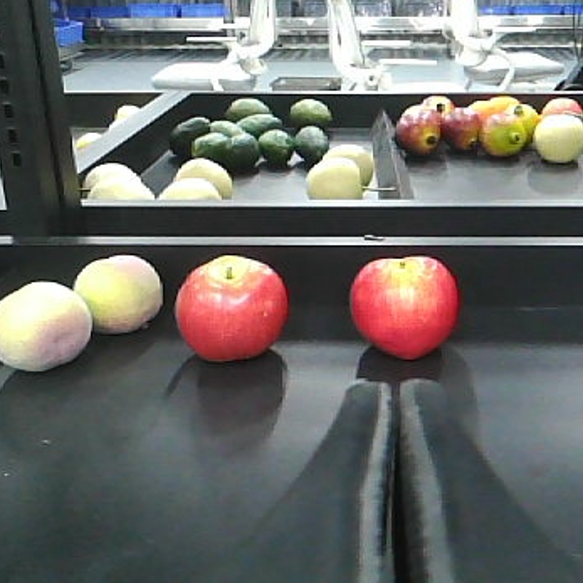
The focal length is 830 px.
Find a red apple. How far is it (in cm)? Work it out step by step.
Location: (405, 299)
Edge pixels: (351, 307), (457, 307)
Size in pixels = 457 - 351 = 106 px
Physical size ≈ 9.5 cm
Distance = focal length · physical size / size in pixels = 830 · 9.5 / 106 = 74.4 cm
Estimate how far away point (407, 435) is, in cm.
9.9
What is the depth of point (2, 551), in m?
0.520
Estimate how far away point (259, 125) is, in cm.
144.6
